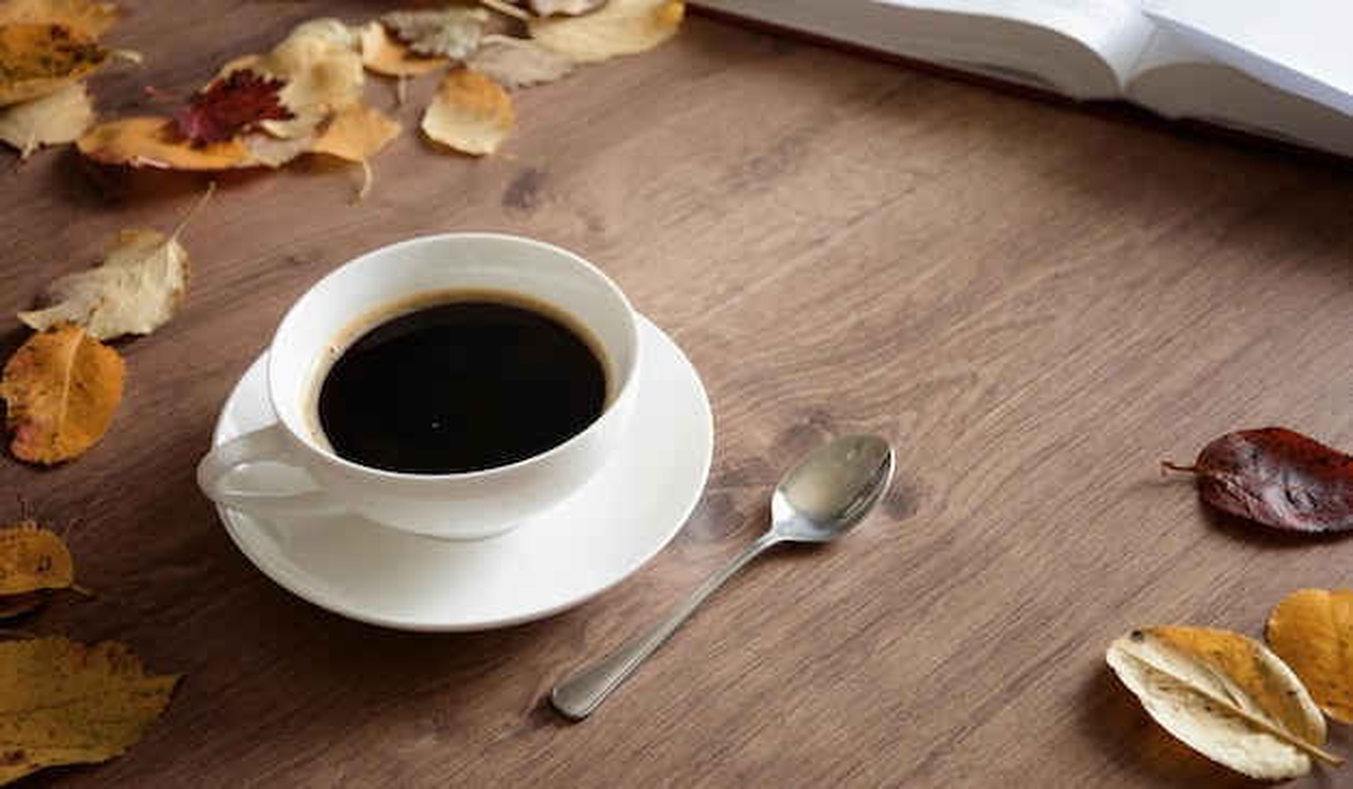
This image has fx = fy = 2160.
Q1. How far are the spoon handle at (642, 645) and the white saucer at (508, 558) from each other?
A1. around 4.6 centimetres

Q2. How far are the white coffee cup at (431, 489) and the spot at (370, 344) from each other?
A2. around 8.2 centimetres

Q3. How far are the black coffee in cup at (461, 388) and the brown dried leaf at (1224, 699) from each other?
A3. around 23.4 centimetres

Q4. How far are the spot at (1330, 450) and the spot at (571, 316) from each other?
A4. around 23.5 centimetres

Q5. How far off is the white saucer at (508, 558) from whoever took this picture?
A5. around 61.8 centimetres

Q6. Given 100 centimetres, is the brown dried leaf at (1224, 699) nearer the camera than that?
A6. yes

